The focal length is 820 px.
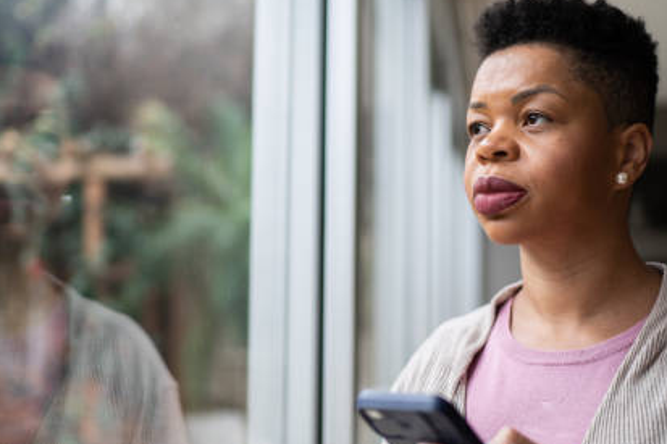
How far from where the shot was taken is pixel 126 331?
846 mm

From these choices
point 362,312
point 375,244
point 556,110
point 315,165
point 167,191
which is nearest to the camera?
point 556,110

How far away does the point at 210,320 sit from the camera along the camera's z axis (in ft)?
3.60

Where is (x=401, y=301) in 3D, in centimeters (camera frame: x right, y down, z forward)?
(22, 26, 267)

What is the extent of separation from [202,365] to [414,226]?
78.7 inches

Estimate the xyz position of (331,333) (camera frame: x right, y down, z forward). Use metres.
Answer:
(0.00, 0.20, 1.45)

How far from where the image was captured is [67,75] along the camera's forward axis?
702 mm

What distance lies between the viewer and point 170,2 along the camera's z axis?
0.95m

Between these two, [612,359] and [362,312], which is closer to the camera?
[612,359]

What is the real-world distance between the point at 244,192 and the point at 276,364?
0.32m

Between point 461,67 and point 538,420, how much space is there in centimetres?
361

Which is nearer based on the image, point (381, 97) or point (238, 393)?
point (238, 393)

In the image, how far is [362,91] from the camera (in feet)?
5.12

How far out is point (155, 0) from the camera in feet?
3.00

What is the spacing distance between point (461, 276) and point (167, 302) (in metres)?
3.99

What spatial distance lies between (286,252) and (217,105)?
380 millimetres

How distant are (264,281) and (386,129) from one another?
1.21m

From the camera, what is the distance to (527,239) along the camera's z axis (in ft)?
2.54

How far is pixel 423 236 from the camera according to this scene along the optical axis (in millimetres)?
3203

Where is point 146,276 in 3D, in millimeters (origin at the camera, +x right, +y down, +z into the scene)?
(-195, 57, 858)

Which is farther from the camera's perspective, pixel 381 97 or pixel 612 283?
pixel 381 97

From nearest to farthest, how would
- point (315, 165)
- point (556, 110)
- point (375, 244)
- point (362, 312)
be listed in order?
point (556, 110), point (315, 165), point (362, 312), point (375, 244)

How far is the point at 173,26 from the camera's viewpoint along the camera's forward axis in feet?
3.11
